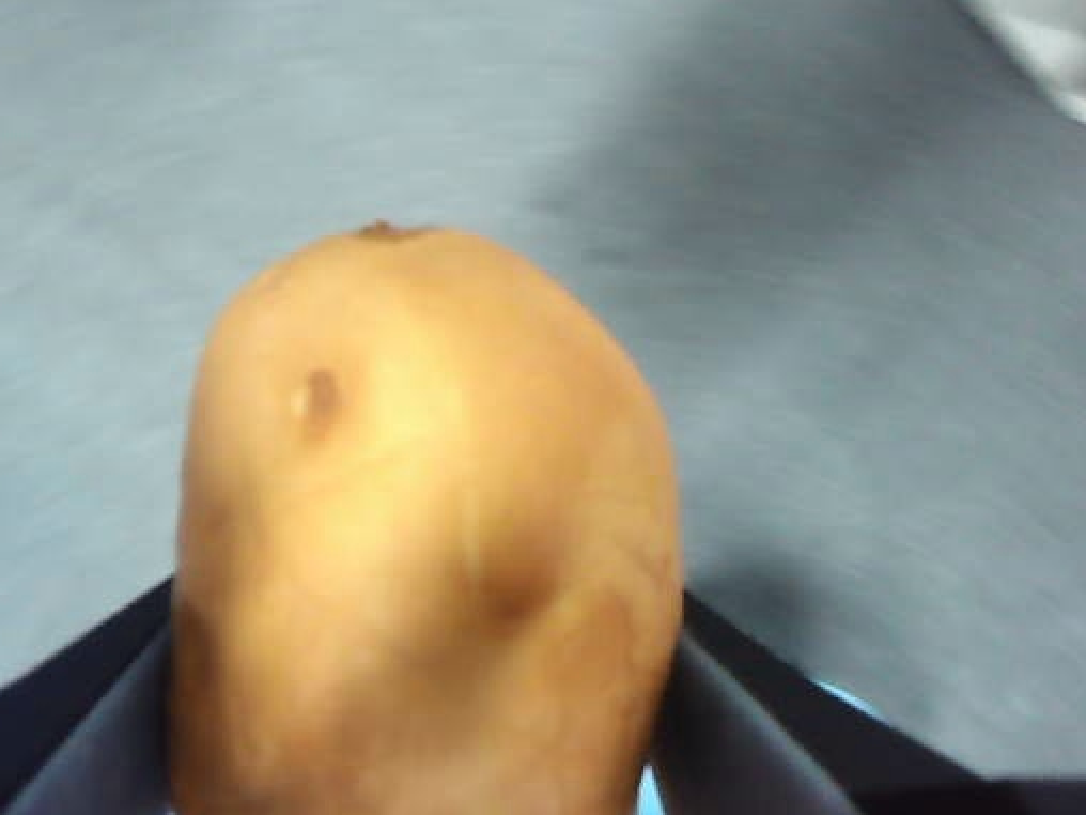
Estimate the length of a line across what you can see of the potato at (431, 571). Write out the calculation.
Physical size ~ 5.4 cm
Endpoints: (178, 571), (680, 571)
Size in pixels = 680 - 178 = 502 px
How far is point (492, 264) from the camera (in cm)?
10.1
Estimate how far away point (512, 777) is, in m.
0.089
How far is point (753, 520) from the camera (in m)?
0.326
